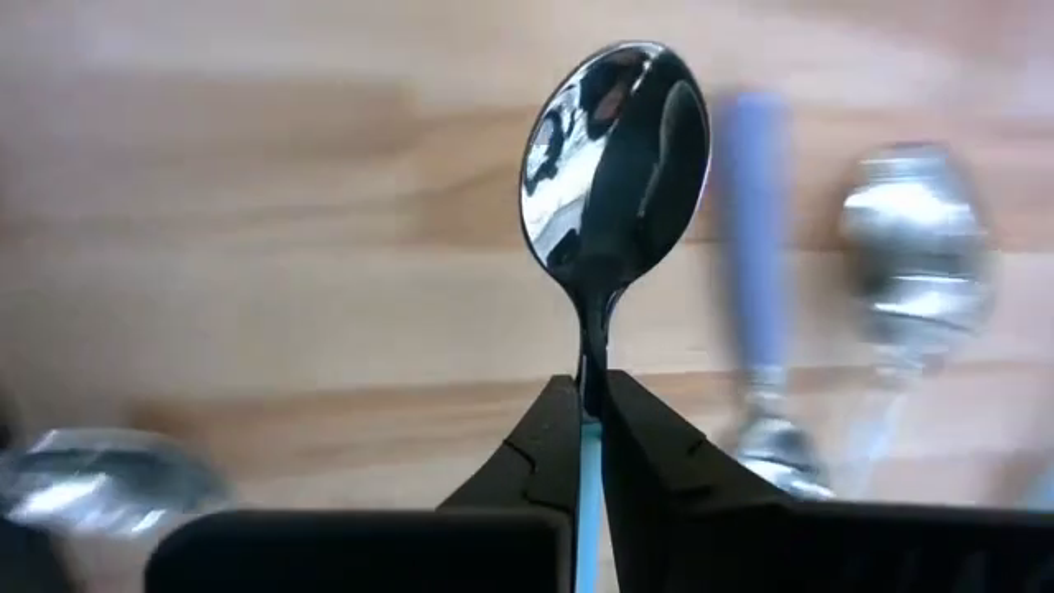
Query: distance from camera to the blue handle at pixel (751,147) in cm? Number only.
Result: 14
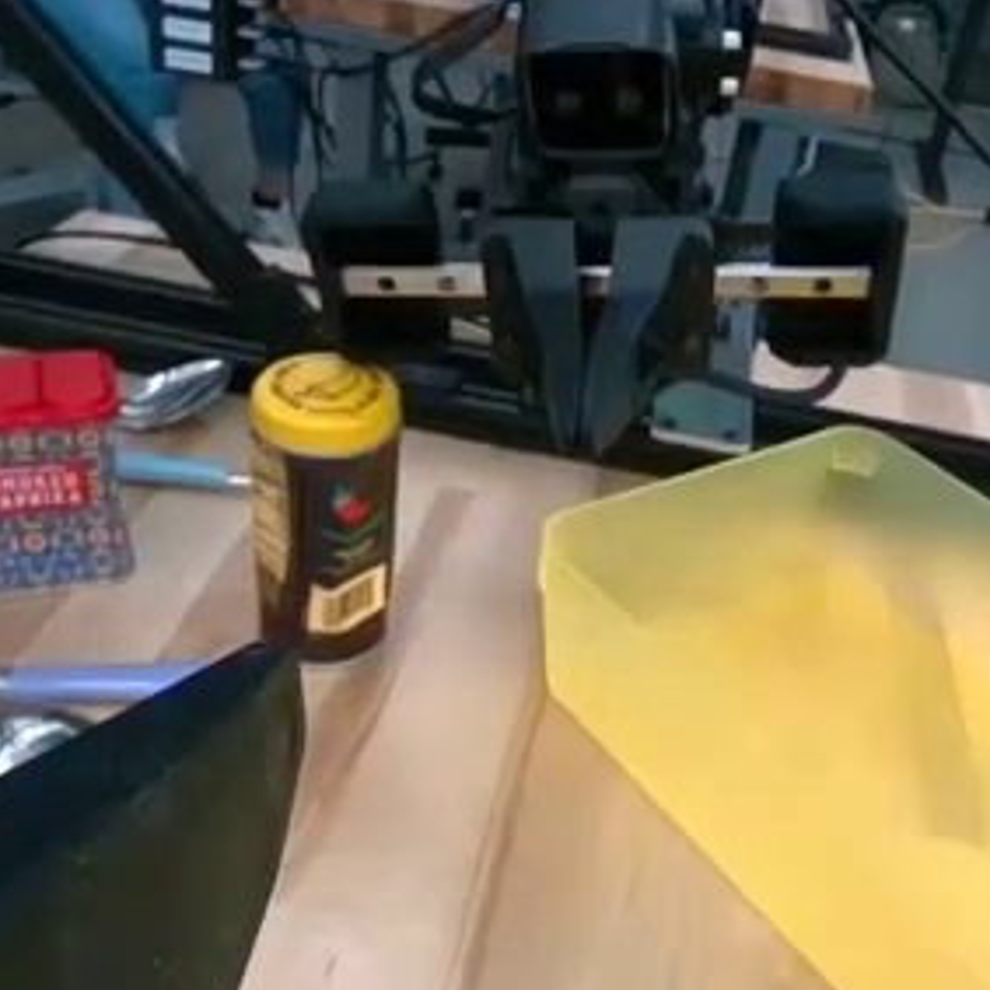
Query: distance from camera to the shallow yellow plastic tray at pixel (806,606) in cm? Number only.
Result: 50
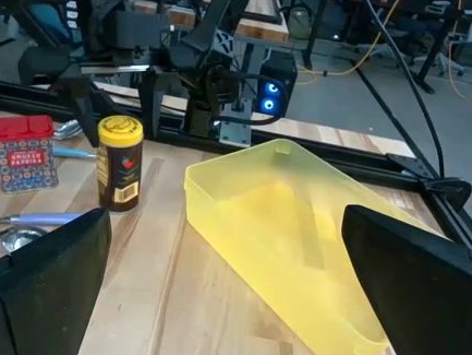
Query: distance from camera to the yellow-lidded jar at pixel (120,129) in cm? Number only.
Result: 37
